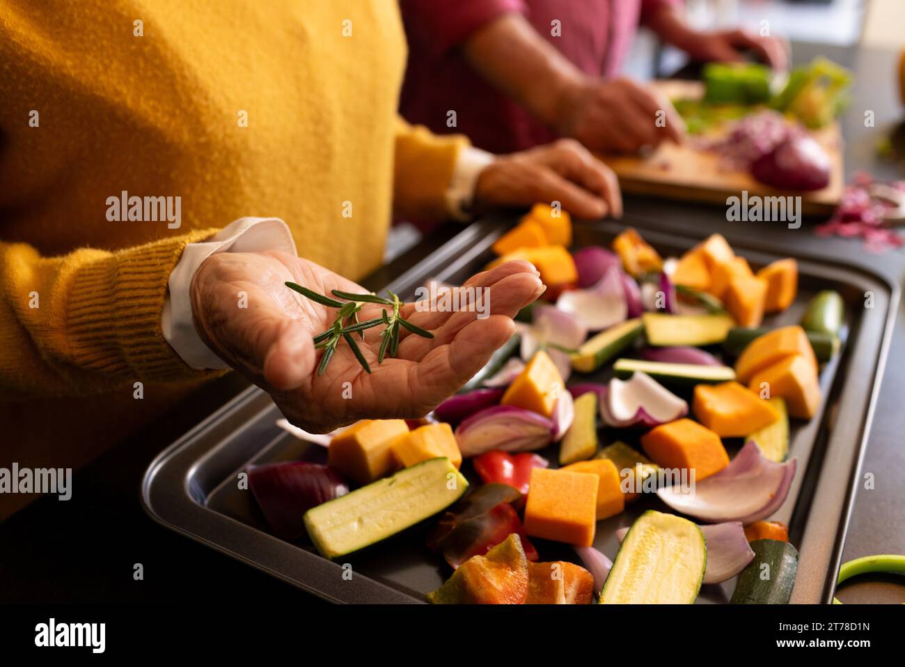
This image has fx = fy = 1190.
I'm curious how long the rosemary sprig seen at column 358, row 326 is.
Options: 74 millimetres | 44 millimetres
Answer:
74 millimetres
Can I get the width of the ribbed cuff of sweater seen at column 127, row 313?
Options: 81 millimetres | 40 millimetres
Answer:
81 millimetres
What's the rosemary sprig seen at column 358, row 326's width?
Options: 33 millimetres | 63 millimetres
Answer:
33 millimetres
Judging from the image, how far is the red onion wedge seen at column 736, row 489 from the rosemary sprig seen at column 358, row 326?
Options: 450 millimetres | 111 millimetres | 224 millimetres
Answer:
224 millimetres
